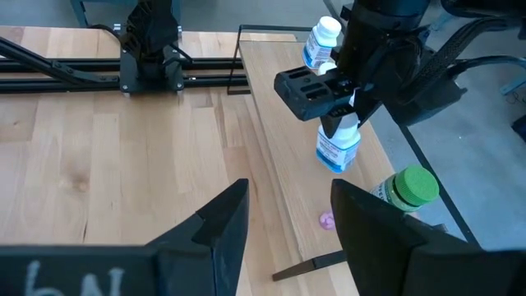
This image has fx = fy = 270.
The white cap at <329, 27> is approximately 0.04 m in width.
Along the camera's viewing axis, the leg at <325, 260> is 0.29 m out.
The white cap at <329, 27> is at a depth of 0.46 m.
